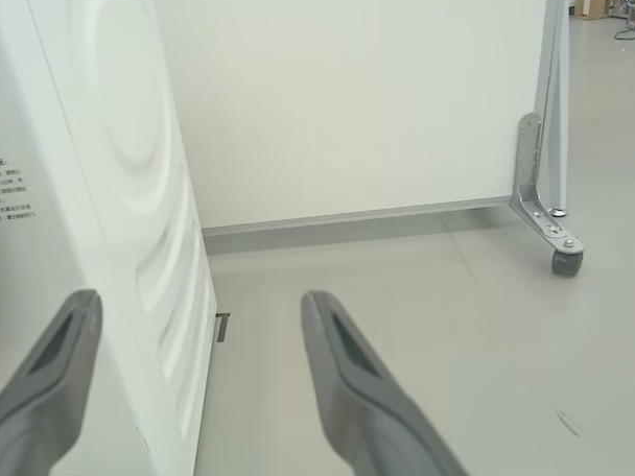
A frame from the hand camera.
sensor-to-point [603, 31] distance ... 2817 mm
estimated 3D distance, point [503, 419] to point [391, 172] ... 496 mm
range offset point [263, 261] behind point [503, 419] ... 418 mm
